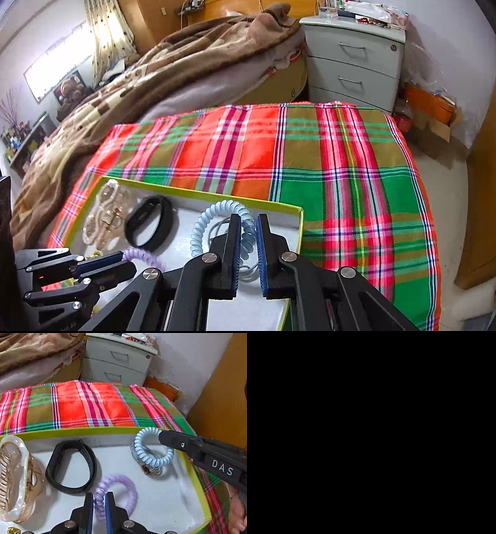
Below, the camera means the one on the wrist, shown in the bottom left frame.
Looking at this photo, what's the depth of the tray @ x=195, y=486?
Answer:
16.8 cm
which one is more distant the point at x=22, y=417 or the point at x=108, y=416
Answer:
The point at x=108, y=416
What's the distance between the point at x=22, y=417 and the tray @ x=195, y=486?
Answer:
27.3 cm
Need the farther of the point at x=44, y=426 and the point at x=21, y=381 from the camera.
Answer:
The point at x=21, y=381
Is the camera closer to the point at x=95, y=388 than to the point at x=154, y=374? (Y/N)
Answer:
Y
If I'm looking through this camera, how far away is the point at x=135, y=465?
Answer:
18.7 cm
